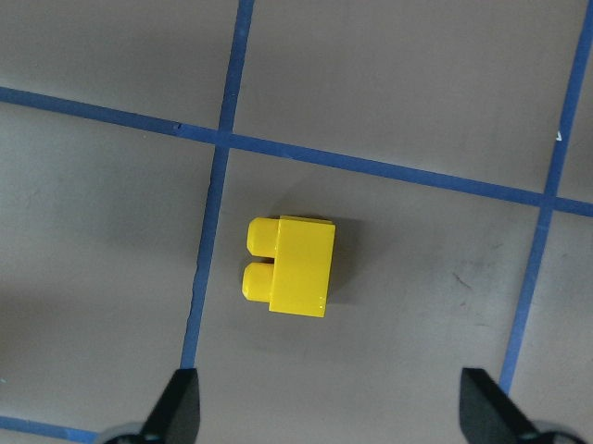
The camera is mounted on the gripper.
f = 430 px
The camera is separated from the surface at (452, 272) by 12.4 inches.
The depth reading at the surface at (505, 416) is 4.5 inches.
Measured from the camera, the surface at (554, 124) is 12.0 inches away.
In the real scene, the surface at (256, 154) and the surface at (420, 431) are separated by 9.5 inches, point to point.
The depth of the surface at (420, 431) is 12.9 inches.
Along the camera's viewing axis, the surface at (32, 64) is 11.5 inches out.
